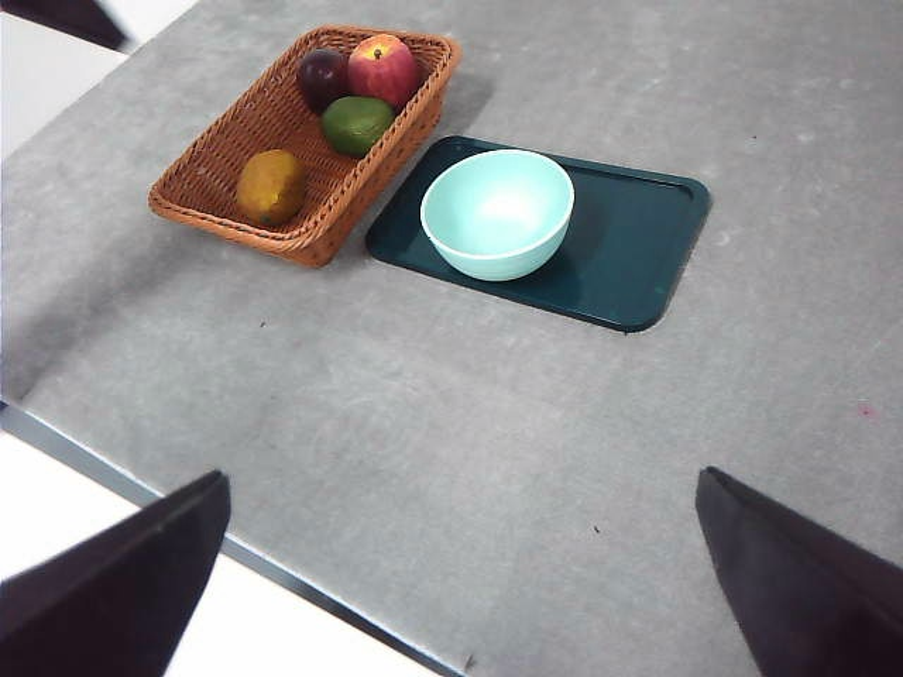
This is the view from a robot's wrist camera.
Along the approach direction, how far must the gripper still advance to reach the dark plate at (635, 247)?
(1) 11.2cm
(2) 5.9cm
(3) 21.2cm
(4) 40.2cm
4
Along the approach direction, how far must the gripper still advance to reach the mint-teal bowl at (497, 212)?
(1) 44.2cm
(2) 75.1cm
1
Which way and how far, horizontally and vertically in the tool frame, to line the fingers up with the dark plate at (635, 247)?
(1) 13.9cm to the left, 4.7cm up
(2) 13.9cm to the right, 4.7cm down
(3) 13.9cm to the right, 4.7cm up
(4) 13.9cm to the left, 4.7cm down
2
